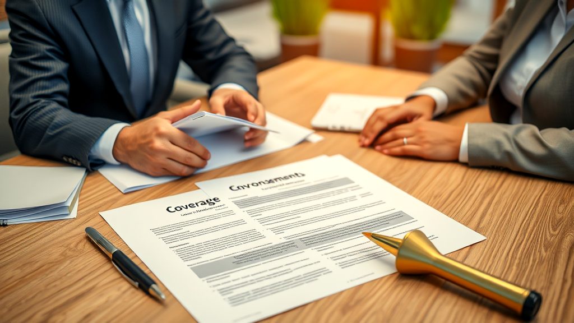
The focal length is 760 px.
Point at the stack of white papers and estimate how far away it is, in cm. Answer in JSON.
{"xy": [218, 146], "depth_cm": 115.7}
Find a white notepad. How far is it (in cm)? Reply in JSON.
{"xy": [350, 110], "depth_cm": 128.3}
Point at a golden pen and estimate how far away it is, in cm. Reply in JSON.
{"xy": [456, 271], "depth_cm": 81.5}
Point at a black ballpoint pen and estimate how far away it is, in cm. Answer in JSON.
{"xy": [125, 264], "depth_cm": 84.7}
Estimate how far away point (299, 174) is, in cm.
106.0
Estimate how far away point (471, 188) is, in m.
1.03
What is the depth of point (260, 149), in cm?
114.7
